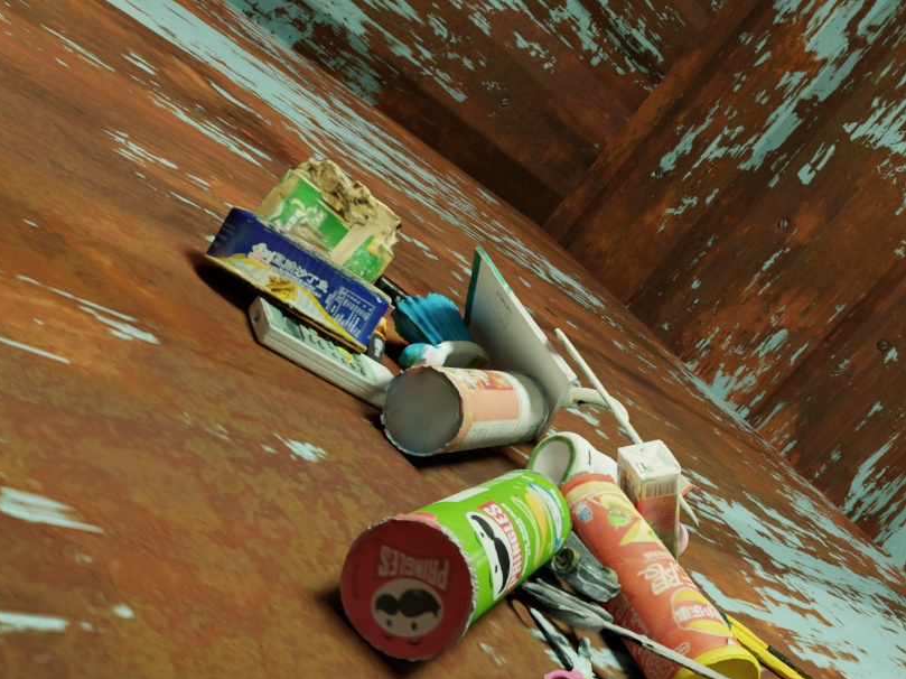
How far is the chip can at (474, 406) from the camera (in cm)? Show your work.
Edge pixels: (381, 411), (548, 411)
Physical span across the line of sight ~ 14.0 cm
Span in the image = 548 - 381 = 167 px
Focal length ~ 1030 px
Depth = focal length * physical span / span in the image = 1030 * 14.0 / 167 = 86.3 cm
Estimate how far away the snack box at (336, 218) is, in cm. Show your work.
Edge pixels: (280, 178), (393, 258)
Physical span across the line of sight ~ 12.6 cm
Span in the image = sqrt((393 - 280)**2 + (258 - 178)**2) = 138 px
Depth = focal length * physical span / span in the image = 1030 * 12.6 / 138 = 94.0 cm
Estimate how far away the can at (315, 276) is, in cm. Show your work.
Edge pixels: (220, 228), (378, 325)
Physical span across the line of sight ~ 14.8 cm
Span in the image = sqrt((378 - 220)**2 + (325 - 228)**2) = 185 px
Depth = focal length * physical span / span in the image = 1030 * 14.8 / 185 = 82.4 cm
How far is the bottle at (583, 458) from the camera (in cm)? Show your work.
Edge pixels: (534, 447), (688, 537)
Physical span across the line of sight ~ 16.4 cm
Span in the image = sqrt((688 - 534)**2 + (537 - 447)**2) = 178 px
Depth = focal length * physical span / span in the image = 1030 * 16.4 / 178 = 94.9 cm
